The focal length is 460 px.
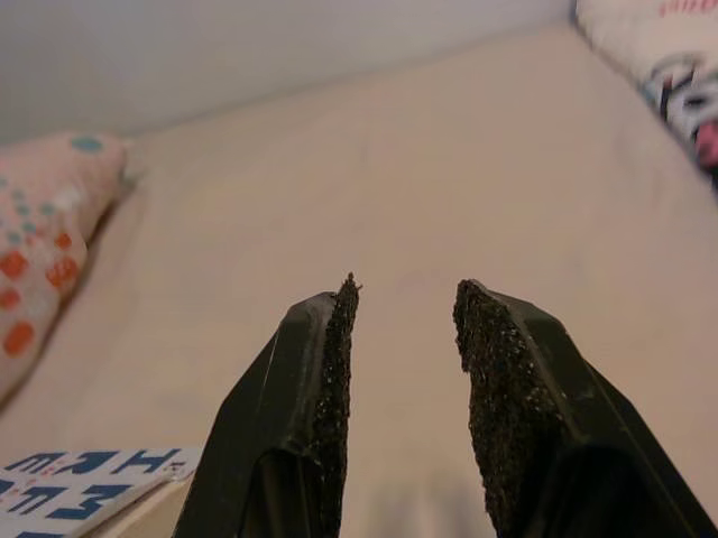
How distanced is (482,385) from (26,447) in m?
0.438

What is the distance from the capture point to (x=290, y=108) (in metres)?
0.806

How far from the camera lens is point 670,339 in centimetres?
28.4

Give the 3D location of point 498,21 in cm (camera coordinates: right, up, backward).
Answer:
(25.2, 43.9, -81.8)

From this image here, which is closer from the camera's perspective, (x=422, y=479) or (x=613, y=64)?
(x=422, y=479)

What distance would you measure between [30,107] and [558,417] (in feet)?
3.743

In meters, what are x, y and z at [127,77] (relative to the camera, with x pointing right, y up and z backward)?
(-0.440, 0.359, -0.868)

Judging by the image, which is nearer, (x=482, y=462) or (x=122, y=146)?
(x=482, y=462)

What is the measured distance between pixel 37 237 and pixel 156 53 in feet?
1.619

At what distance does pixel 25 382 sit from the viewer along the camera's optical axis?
450 mm

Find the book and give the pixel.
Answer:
(84, 485)

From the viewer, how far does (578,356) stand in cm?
7.0

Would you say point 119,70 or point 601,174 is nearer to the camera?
point 601,174

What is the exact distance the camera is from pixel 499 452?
0.078 m

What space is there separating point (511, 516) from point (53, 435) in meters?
0.430

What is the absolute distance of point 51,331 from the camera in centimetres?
50.0

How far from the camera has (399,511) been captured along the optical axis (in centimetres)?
24.9

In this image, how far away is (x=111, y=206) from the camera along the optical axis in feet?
2.286
